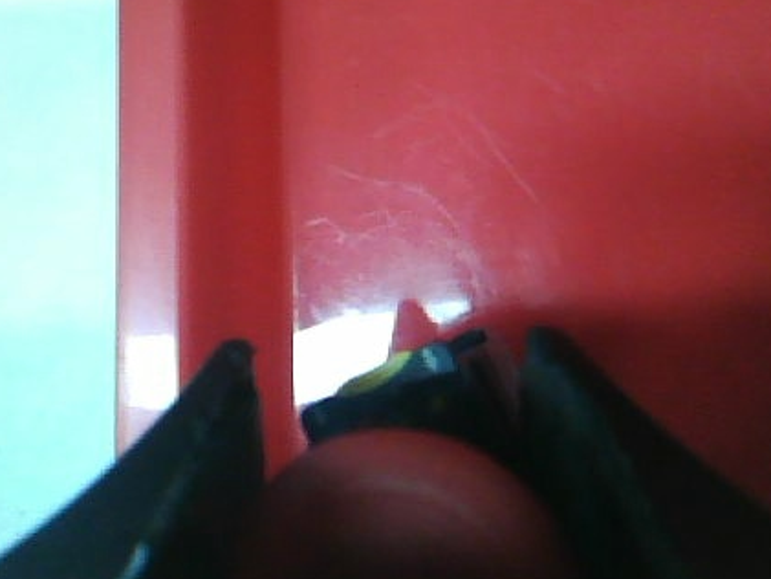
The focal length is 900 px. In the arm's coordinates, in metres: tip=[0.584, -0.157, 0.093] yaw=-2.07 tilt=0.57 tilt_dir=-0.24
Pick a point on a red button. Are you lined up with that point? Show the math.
Red button: pixel (418, 528)
Spot straight below the gripper: (405, 407)
Gap right in the picture ≈ 0.005 m
Gap up in the picture ≈ -0.010 m
Picture right, in the arm's axes = (cos(yaw), sin(yaw)) = (cos(-2.07), sin(-2.07)) = (-0.479, -0.878)
Picture up, in the arm's axes = (-sin(yaw), cos(yaw)) = (0.878, -0.479)
Move = gap right · picture right + gap up · picture up = 0.005 · (-0.479, -0.878) + (-0.010) · (0.878, -0.479) = (-0.011, 0.000) m
Goal = tip + move = (0.584, -0.157) + (-0.011, 0.000) = (0.573, -0.157) m
Length of the move = √((-0.011)² + 0.000²) = 0.011 m
Lined up (within 0.02 m)? 0.011 < 0.02, so yes
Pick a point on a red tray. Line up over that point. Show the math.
Red tray: pixel (627, 110)
Spot straight below the gripper: (405, 407)
Gap right in the picture ≈ 0.037 m
Gap up in the picture ≈ 0.052 m
Picture right, in the arm's axes = (cos(yaw), sin(yaw)) = (cos(-2.07), sin(-2.07)) = (-0.479, -0.878)
Picture up, in the arm's axes = (-sin(yaw), cos(yaw)) = (0.878, -0.479)
Move = gap right · picture right + gap up · picture up = 0.037 · (-0.479, -0.878) + 0.052 · (0.878, -0.479) = (0.028, -0.057) m
Goal = tip + move = (0.584, -0.157) + (0.028, -0.057) = (0.612, -0.214) m
Length of the move = √(0.028² + (-0.057)²) = 0.064 m
Lined up before the move (within 0.02 m)? 0.064 ≥ 0.02, so no
